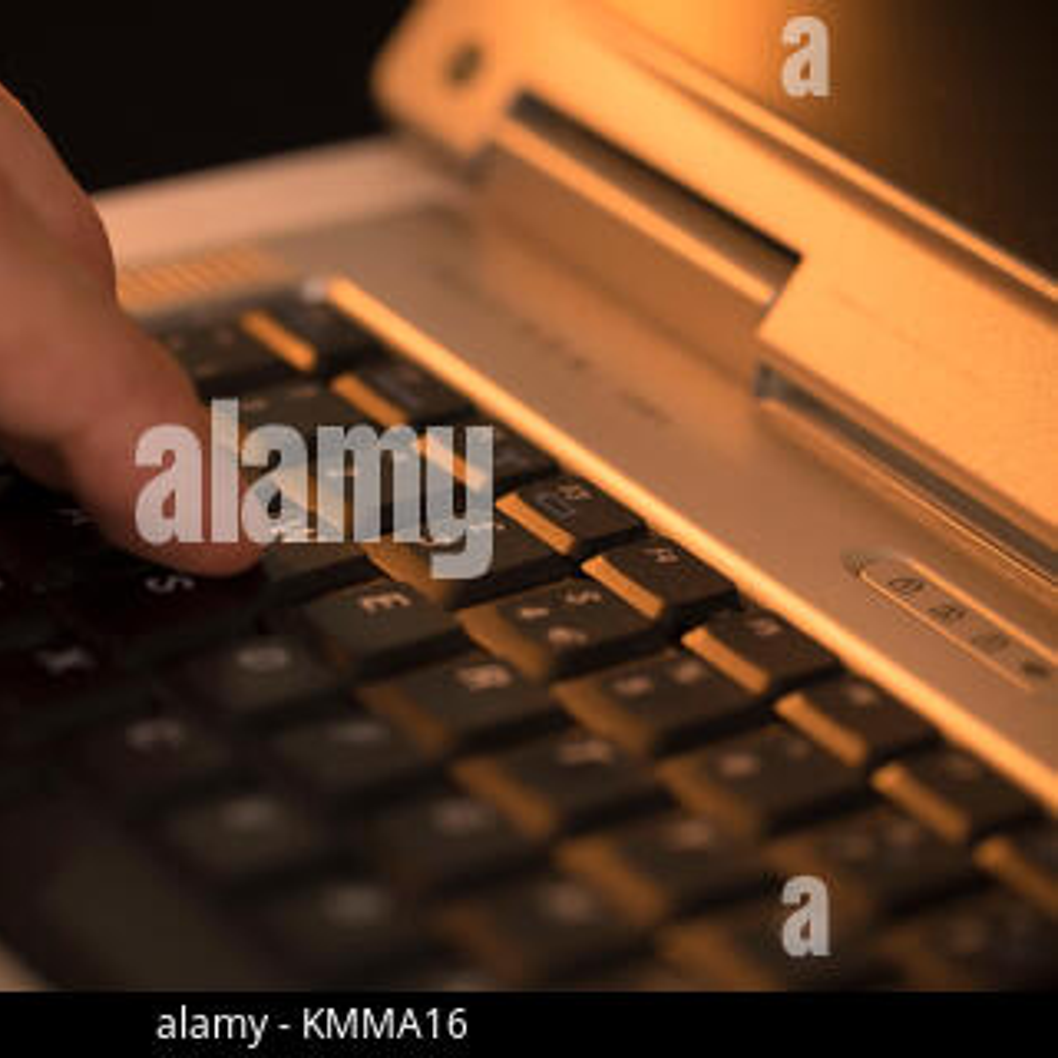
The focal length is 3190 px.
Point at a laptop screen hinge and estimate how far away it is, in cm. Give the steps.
Pixel: (636, 233)
Edge pixels: (494, 140), (762, 315)
Size in pixels = √((762 - 494)² + (315 - 140)²) = 320 px
Real size ≈ 4.2 cm
Depth = focal length × real size / size in pixels = 3190 × 4.2 / 320 = 41.9 cm
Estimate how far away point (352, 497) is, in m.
0.368
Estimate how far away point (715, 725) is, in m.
0.337
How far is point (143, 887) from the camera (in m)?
0.315
